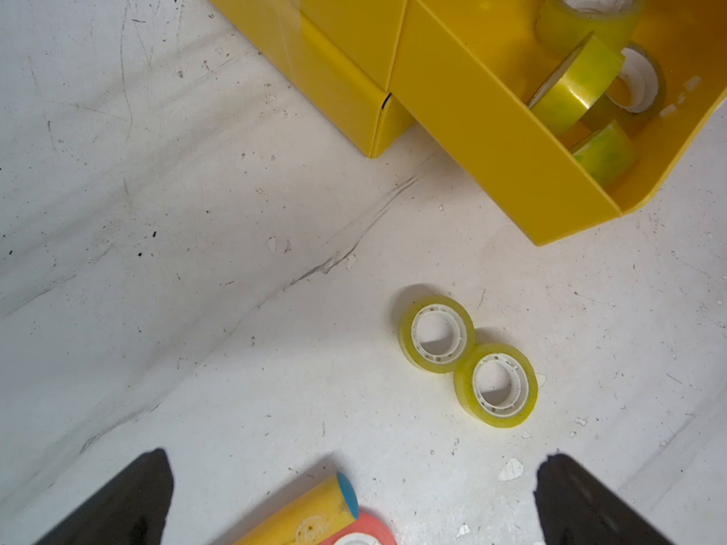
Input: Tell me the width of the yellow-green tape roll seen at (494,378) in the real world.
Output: 0.049 metres
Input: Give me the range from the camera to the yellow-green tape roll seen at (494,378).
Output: 0.257 metres
